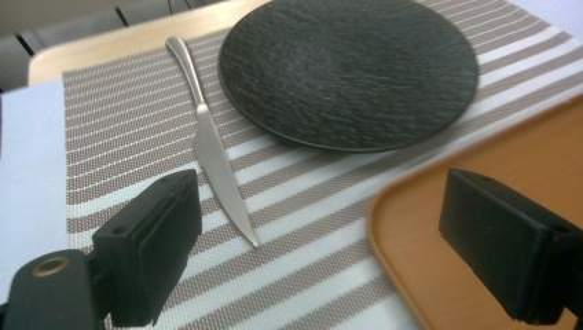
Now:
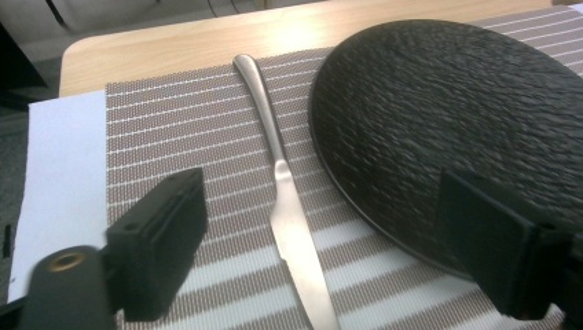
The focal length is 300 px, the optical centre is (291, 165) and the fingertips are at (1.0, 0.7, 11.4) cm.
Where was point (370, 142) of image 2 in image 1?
[270, 80]
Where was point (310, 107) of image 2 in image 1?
[218, 60]
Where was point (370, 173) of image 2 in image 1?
[267, 99]
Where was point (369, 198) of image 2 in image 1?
[262, 112]
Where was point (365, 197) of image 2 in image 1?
[259, 112]
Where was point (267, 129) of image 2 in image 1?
[192, 85]
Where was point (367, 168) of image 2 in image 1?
[265, 96]
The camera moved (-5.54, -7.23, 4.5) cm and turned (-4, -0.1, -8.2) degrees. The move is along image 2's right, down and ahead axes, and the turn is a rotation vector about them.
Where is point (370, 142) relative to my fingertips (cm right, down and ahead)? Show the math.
Same point in image 1: (270, 80)
Lens distortion: small
With the camera's turn undone = (270, 80) rotated by (4, 0.1, 8.2) degrees = (284, 55)
Shift in y = 55 - 142 = -87 px
Pixels from centre = 55 - 165 = -110 px
Depth = (focal length × move down - pixels from centre × move ahead) / shift = (300 × (-7.23) - (-110) × 4.5) / (-87) = (-2169 - (-495)) / (-87) = -1674 / (-87) = 19.2 cm
Right of the camera = (x - centre x) × depth / focal length = (370 - 291) × 19.2 / 300 = 5.1 cm
Down from the camera = (y - centre y) × depth / focal length = (142 - 165) × 19.2 / 300 = -1.5 cm
Offset = (right, down, depth) - fingertips = (5.1, -1.5, 19.2) - (1.0, 0.7, 11.4) = (4.1, -2.2, 7.8) cm
If I closed now, would that point be between the fingertips? no
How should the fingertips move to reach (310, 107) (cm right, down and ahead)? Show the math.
Same point in image 1: (218, 60)
Lens distortion: small
With the camera's turn undone = (218, 60) rotated by (4, 0.1, 8.2) degrees = (234, 26)
Shift in y = 26 - 107 = -81 px
Pixels from centre = 26 - 165 = -139 px
Depth = (focal length × move down - pixels from centre × move ahead) / shift = (300 × (-7.23) - (-139) × 4.5) / (-81) = (-2169 - (-625.5)) / (-81) = -1543.5 / (-81) = 19.1 cm
Right of the camera = (x - centre x) × depth / focal length = (310 - 291) × 19.1 / 300 = 1.2 cm
Down from the camera = (y - centre y) × depth / focal length = (107 - 165) × 19.1 / 300 = -3.7 cm
Offset = (right, down, depth) - fingertips = (1.2, -3.7, 19.1) - (1.0, 0.7, 11.4) = (0.2, -4.4, 7.7) cm
If I closed now, would that point be between the fingertips? no
